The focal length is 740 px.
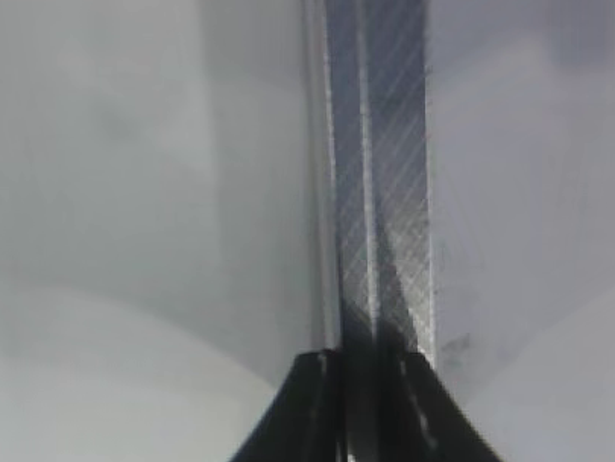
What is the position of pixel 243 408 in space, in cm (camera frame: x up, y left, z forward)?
(-3.2, 1.2, 13.8)

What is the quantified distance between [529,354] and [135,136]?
0.083m

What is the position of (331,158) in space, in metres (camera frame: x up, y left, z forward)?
(0.012, -0.004, 0.128)

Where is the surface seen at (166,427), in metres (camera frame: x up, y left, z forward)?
(-0.035, 0.025, 0.136)

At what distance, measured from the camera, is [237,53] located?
0.124 m

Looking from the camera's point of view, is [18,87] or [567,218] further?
[567,218]

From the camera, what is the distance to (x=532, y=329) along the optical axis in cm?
14.2

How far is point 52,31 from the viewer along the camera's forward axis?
115mm

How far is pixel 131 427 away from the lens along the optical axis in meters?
0.135

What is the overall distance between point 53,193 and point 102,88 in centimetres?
1.9

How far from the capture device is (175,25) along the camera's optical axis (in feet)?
0.387

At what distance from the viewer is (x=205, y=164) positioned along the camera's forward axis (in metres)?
0.125

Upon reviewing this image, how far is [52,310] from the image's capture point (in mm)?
127

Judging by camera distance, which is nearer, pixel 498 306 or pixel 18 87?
pixel 18 87

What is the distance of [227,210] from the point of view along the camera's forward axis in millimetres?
129

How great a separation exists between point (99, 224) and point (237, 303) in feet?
0.088

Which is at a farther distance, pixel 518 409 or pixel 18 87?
pixel 518 409

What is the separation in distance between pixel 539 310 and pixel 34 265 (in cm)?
9.1

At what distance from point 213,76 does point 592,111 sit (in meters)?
0.068

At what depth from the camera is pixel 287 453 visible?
0.087m
